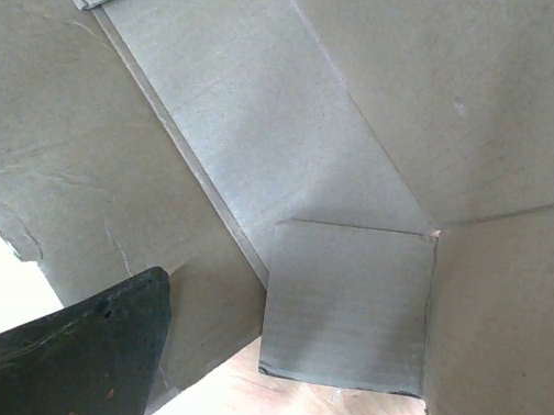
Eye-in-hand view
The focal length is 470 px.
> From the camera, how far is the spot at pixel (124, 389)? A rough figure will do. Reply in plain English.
Around 119 mm.
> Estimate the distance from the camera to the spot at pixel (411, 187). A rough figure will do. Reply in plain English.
Somewhere near 160 mm.
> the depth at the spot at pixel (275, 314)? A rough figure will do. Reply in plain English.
I'd say 158 mm.
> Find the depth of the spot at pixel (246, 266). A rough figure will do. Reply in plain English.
166 mm from the camera.
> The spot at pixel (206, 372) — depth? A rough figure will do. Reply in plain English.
About 154 mm from the camera.
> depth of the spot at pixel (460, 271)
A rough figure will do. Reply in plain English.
Roughly 133 mm.
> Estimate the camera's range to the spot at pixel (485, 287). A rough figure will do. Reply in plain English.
That's 115 mm.
